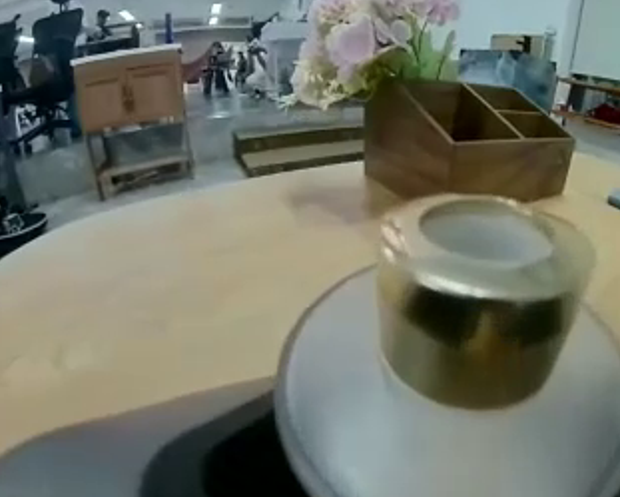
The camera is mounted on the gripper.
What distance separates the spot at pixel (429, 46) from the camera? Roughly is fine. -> 227 millimeters.
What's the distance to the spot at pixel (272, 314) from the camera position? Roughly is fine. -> 170 millimeters.
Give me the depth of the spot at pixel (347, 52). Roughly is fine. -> 220 millimeters.
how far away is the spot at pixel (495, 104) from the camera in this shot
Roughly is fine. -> 290 millimeters.
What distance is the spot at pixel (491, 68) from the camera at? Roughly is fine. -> 1347 millimeters.
